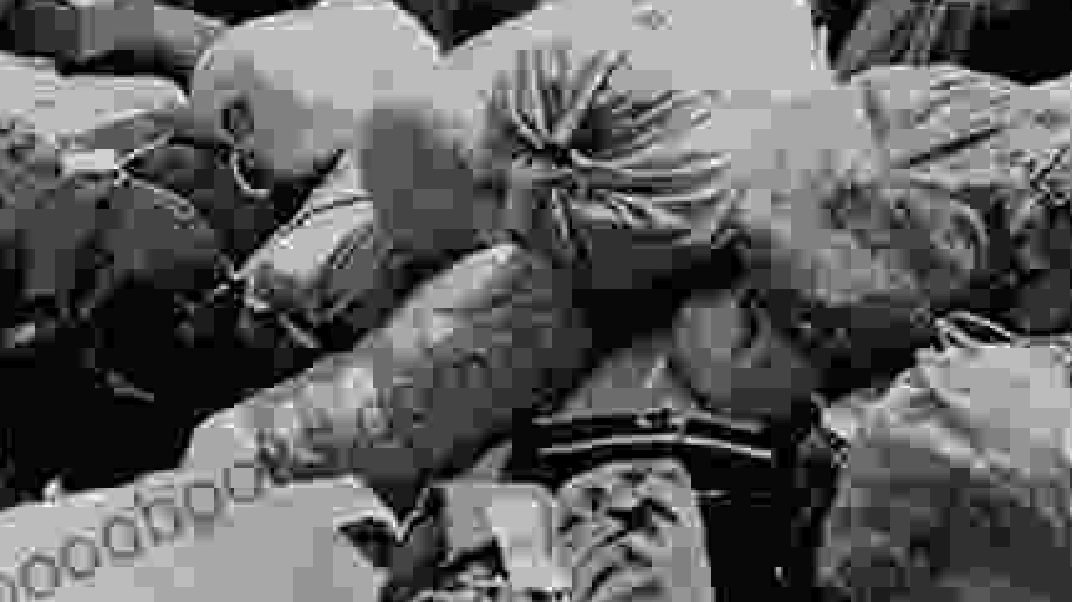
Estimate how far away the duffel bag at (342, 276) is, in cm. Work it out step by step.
Edge pixels: (243, 337), (373, 207)
True span ≈ 27.6 cm
Span in pixels = √((373 - 243)² + (337 - 207)²) = 184 px
Focal length ≈ 1890 px
Depth = focal length × true span / span in pixels = 1890 × 27.6 / 184 = 283.5 cm
